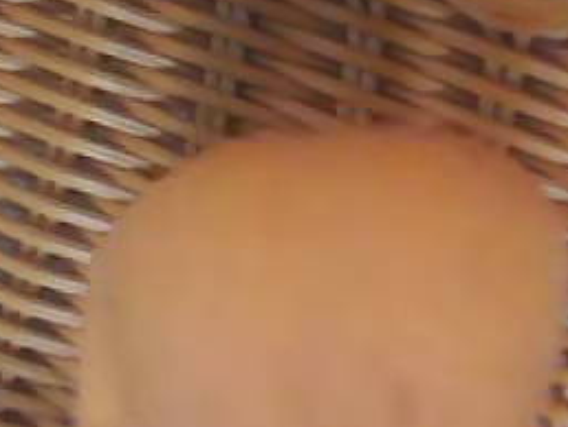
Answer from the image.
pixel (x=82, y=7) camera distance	17 cm.
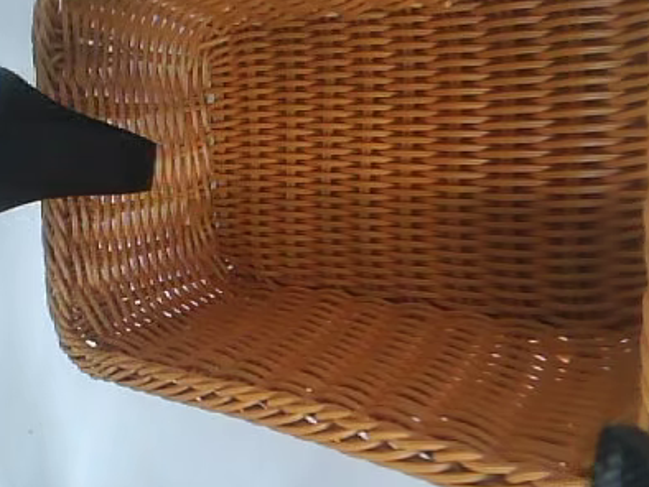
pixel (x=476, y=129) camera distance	33 cm.
